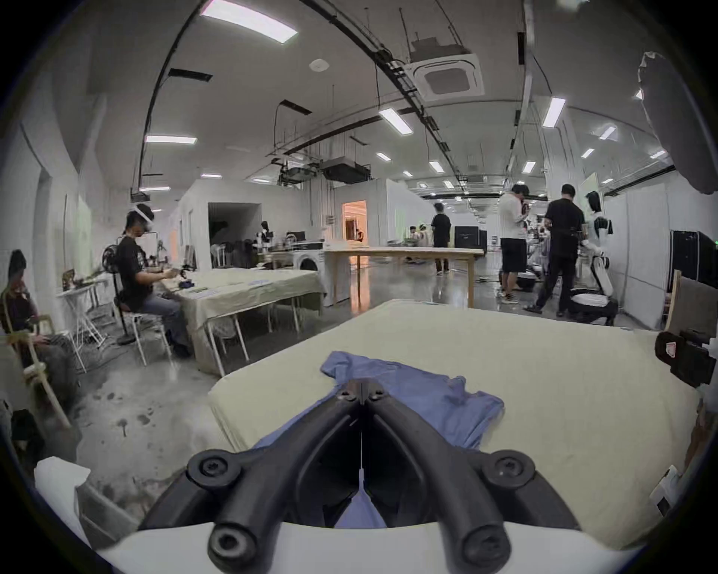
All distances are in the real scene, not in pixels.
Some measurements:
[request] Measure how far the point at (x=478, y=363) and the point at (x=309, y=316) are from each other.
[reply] Around 207 centimetres
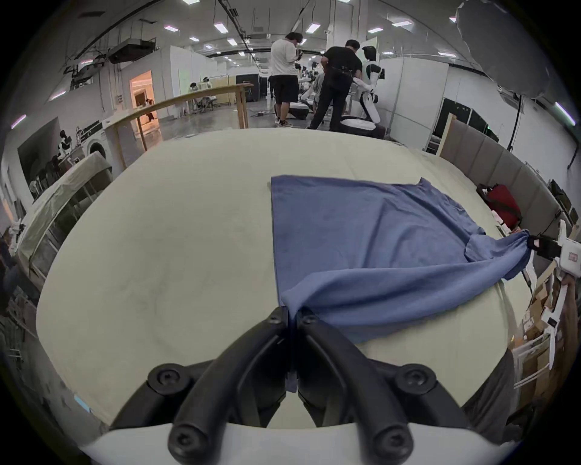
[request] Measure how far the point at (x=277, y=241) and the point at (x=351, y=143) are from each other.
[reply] Around 68 centimetres
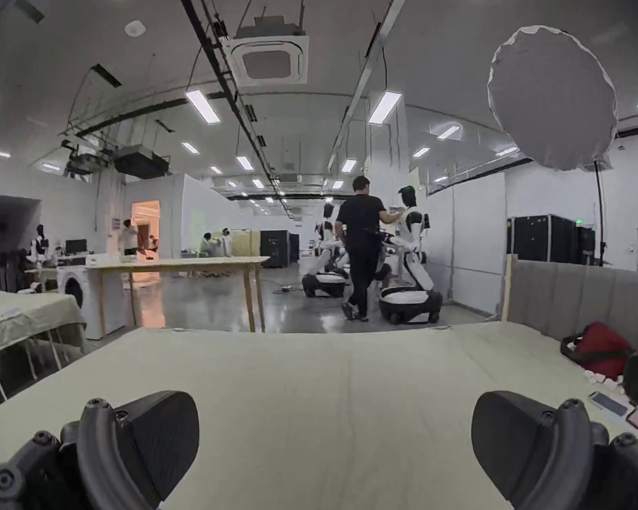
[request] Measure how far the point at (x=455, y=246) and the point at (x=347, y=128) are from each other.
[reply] Around 496 centimetres
